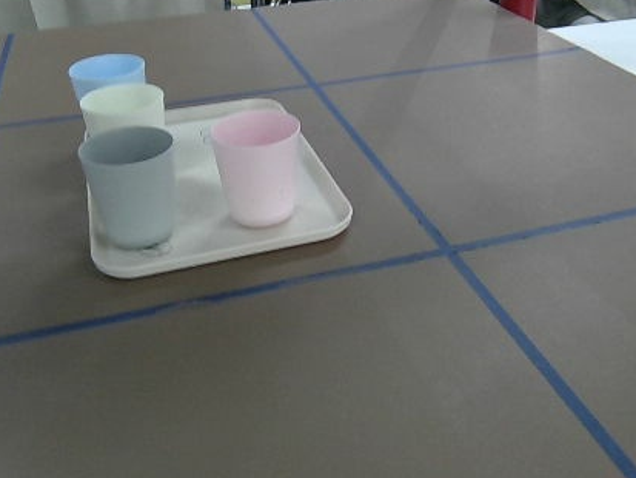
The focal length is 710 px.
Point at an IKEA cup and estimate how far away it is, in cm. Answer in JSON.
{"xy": [110, 68], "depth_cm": 74.8}
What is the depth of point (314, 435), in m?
0.42
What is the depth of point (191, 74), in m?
0.97
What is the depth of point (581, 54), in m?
0.99
